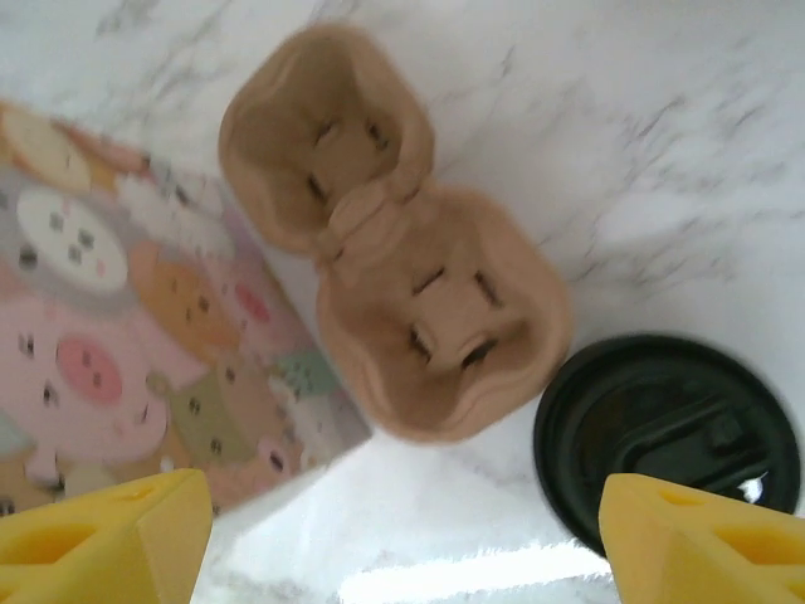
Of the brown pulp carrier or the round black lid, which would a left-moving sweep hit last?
the brown pulp carrier
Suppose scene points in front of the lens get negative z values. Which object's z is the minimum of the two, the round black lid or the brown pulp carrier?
the brown pulp carrier
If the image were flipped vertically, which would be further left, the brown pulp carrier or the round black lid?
the brown pulp carrier
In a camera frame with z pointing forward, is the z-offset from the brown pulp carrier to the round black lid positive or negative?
negative
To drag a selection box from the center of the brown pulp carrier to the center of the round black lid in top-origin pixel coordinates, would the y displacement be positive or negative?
positive
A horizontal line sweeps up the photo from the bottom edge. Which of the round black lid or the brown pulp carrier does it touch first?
the round black lid
